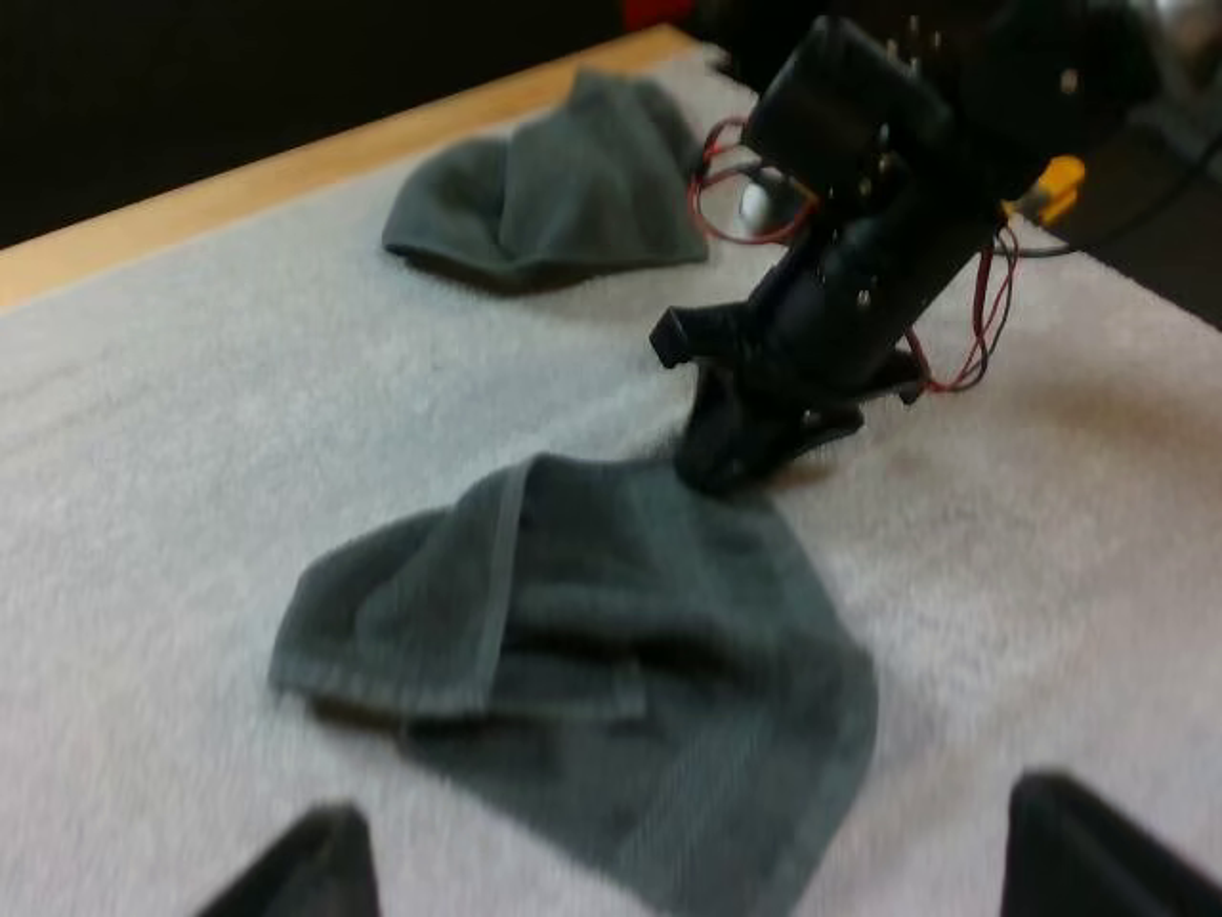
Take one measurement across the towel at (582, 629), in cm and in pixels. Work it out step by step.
Real span ≈ 22.6 cm
Opposite edges: (398, 521), (856, 790)
Span in pixels = √((856 - 398)² + (790 - 521)²) = 531 px
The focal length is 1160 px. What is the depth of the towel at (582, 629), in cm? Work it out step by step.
Depth = focal length · real span / span in pixels = 1160 · 22.6 / 531 = 49.4 cm
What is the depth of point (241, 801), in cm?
42.6
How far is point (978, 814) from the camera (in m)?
0.440
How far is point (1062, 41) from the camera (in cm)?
37.9
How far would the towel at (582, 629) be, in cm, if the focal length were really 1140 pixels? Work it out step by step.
Depth = focal length · real span / span in pixels = 1140 · 22.6 / 531 = 48.5 cm
